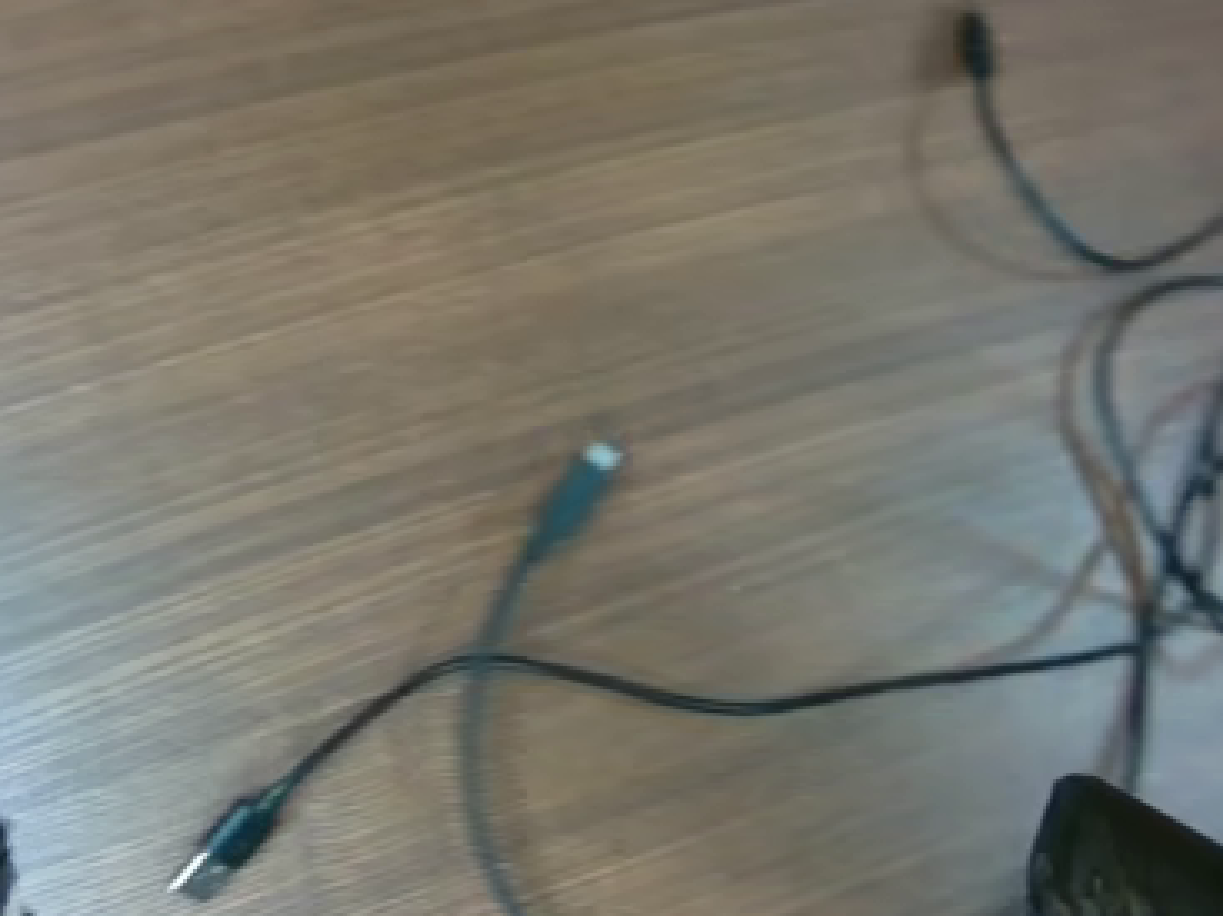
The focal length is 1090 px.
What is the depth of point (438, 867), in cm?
29.6
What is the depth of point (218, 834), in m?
0.286
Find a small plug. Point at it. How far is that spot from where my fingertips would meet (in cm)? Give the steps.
Where the fingertips would meet: at (517, 825), depth ≈ 9.5 cm
Small plug: at (234, 841), depth ≈ 28.6 cm
Forward = object depth − fingertip depth = 28.6 − 9.5 = 19.1 cm
Right of the fingertips ≈ -7.7 cm
Down from the fingertips ≈ 7.2 cm
Distance = √(forward² + right² + down²) = √(19.1² + (-7.7)² + 7.2²) = 21.8 cm
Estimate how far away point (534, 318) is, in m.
0.333
